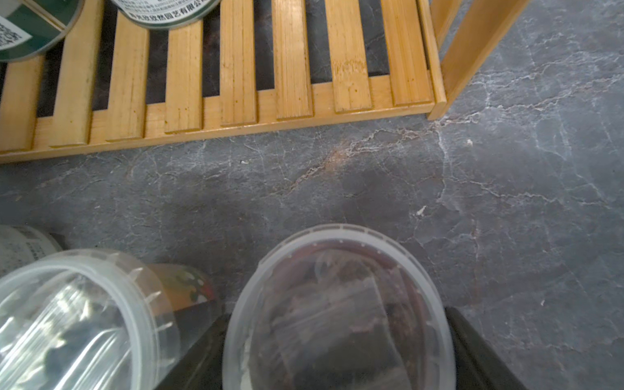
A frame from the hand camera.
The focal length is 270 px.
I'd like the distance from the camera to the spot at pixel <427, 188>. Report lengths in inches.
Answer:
5.9 in
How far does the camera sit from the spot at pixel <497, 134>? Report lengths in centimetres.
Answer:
15.0 cm
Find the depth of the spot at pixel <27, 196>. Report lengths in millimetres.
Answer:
183 mm
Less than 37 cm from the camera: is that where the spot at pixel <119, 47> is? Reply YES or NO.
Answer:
YES
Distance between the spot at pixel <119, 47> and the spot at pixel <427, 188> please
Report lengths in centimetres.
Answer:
19.6 cm
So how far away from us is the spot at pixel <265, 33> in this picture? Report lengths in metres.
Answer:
0.176 m
